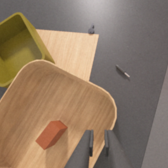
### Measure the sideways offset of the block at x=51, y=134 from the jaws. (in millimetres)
Left 110 millimetres.

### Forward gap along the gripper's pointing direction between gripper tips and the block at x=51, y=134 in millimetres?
115 millimetres.

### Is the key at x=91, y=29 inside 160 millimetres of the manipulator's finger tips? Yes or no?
No.

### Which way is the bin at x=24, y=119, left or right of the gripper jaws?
Left.

